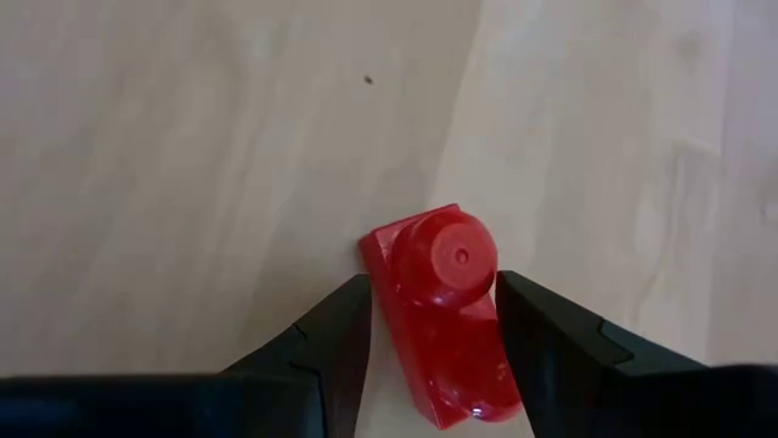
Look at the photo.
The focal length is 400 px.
whats the distance gripper tips -> the red block at [430, 253]
Answer in centimetres. -> 1.4 centimeters
